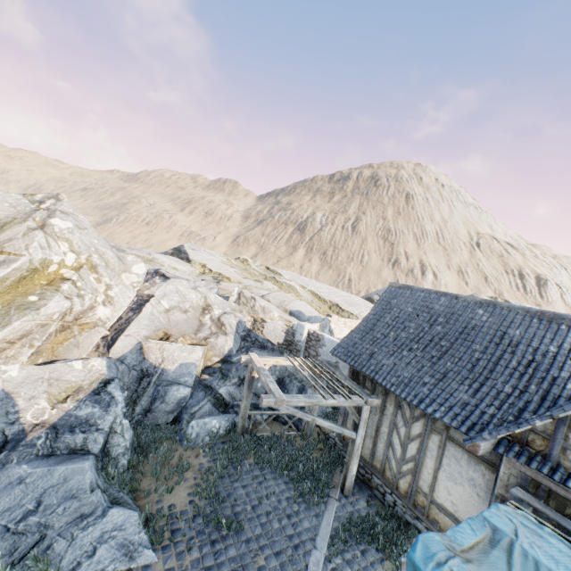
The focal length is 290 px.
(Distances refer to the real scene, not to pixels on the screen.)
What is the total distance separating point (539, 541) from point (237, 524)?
229 inches

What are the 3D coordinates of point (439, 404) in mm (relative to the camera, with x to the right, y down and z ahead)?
(3944, 3052, 7316)

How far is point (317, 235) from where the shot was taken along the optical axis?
71.8 meters

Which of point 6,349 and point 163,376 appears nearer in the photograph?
point 6,349

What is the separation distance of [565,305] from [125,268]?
249 ft

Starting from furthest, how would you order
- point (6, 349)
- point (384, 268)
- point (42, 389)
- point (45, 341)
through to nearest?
point (384, 268) > point (45, 341) > point (6, 349) > point (42, 389)

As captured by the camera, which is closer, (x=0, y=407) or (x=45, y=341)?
(x=0, y=407)

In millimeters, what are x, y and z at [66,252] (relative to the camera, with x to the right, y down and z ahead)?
(-8523, -1302, 11109)

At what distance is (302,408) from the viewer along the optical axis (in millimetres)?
11867

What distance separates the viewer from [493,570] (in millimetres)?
3734

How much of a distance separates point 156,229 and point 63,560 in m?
81.1

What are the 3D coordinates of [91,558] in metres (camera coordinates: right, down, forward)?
(-3.77, 5.30, 5.55)

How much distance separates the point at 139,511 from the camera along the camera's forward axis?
6.60m

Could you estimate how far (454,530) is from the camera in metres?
4.16

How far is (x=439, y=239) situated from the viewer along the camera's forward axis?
69750mm

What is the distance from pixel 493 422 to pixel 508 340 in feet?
7.73

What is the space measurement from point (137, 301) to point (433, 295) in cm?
1233

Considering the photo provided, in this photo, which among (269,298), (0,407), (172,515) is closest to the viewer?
(172,515)

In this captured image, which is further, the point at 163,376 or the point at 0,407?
the point at 163,376

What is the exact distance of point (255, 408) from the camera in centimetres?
1161

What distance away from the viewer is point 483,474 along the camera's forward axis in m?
6.57

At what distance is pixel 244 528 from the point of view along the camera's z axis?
22.3 ft

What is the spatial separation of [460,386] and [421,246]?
2634 inches
